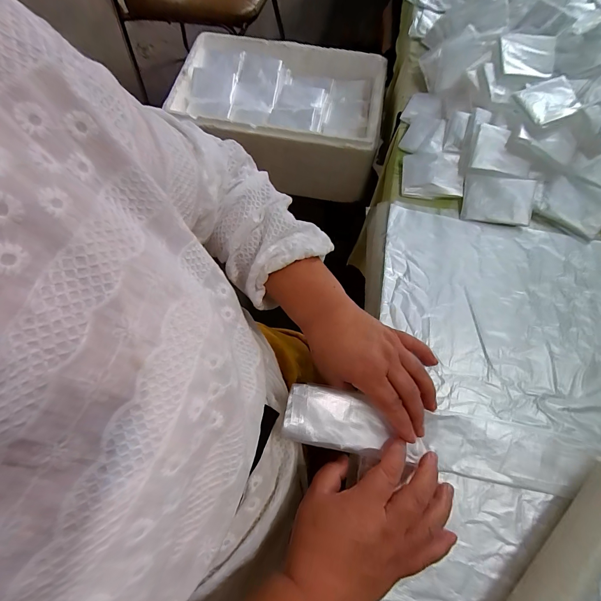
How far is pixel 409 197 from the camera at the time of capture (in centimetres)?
45.7

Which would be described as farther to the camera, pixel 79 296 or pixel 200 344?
pixel 200 344

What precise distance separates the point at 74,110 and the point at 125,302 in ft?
0.369

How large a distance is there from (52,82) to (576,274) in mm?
550

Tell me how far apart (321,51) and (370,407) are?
725 mm

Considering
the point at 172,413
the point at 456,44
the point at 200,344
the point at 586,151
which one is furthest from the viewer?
the point at 456,44

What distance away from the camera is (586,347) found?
372 millimetres

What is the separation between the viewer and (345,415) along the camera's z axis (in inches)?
12.99

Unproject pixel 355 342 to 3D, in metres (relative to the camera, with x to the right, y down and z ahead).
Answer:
(0.055, 0.043, 0.317)

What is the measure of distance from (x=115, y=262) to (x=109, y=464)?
0.118m

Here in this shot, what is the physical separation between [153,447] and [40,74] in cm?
21.8

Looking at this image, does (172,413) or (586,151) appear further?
(586,151)

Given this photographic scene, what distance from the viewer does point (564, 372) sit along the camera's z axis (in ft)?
1.188

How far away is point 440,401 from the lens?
14.02 inches

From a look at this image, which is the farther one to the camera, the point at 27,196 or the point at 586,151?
the point at 586,151

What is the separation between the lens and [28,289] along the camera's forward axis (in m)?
0.159

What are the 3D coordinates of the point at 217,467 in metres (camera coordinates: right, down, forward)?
(-0.067, 0.134, 0.252)

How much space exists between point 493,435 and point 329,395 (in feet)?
0.598

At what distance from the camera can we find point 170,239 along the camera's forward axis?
9.80 inches

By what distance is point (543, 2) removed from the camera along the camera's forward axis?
493mm

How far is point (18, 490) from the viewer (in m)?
0.151

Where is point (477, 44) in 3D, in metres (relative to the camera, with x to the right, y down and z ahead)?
(0.276, -0.399, 0.489)

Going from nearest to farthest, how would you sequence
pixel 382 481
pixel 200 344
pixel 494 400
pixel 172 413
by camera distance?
pixel 172 413, pixel 200 344, pixel 382 481, pixel 494 400
